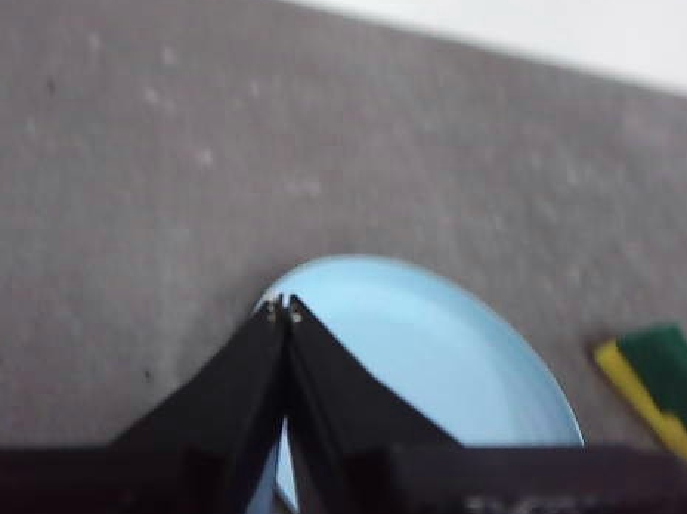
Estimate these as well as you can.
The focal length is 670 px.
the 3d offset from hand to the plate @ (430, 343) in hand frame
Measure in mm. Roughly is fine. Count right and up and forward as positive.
94, -174, 249
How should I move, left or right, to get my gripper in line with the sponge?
right
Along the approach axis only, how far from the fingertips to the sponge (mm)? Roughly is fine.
260
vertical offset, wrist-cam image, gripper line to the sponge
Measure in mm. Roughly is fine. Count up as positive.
-198
